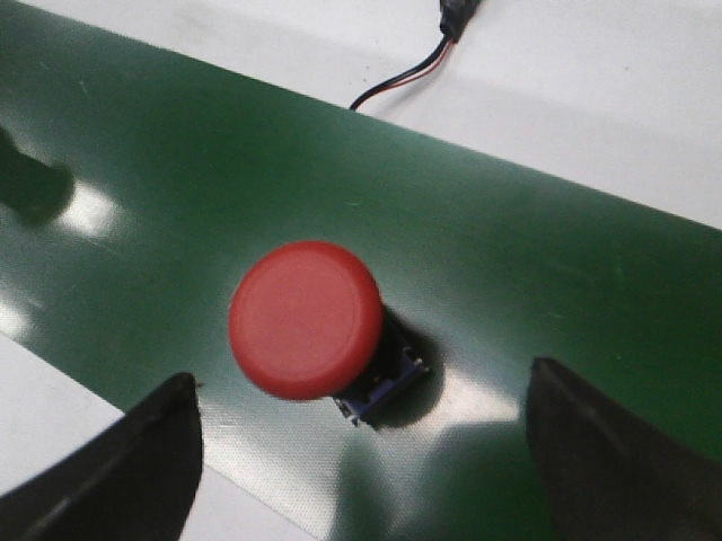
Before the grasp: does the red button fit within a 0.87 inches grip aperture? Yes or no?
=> No
